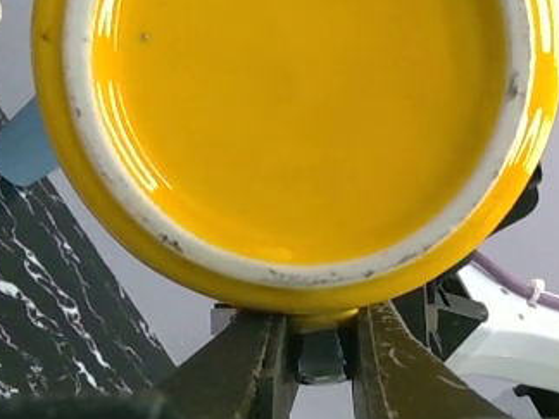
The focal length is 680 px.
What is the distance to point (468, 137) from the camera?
0.10m

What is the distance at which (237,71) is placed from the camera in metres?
0.10

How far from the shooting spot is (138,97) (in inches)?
4.04

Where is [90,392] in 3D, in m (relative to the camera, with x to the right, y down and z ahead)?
(-0.173, 0.169, 0.638)

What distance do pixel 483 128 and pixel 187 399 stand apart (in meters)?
0.06

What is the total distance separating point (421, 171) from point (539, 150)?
1.8 cm

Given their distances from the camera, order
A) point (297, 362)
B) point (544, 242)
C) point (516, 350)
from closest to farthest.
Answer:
1. point (297, 362)
2. point (516, 350)
3. point (544, 242)

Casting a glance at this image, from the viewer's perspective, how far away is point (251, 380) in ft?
0.29

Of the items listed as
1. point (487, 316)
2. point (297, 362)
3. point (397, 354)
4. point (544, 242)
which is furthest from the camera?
point (544, 242)

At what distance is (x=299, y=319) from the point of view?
4.66 inches

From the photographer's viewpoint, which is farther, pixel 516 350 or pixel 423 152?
pixel 516 350

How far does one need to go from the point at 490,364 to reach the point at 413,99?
33.1 centimetres

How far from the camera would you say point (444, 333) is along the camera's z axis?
0.35 meters

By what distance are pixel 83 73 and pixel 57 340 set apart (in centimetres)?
58.7

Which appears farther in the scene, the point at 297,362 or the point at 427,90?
the point at 297,362

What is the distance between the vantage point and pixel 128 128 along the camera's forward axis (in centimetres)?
10.3

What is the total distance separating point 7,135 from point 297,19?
67.8 cm

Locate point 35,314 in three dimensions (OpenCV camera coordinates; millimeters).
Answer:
(-222, 97, 636)

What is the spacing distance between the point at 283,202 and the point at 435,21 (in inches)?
1.40

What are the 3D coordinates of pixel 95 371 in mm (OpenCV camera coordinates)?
(-175, 156, 660)

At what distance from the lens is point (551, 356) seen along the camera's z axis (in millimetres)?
406

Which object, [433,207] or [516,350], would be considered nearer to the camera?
[433,207]

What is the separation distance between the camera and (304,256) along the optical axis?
0.345ft
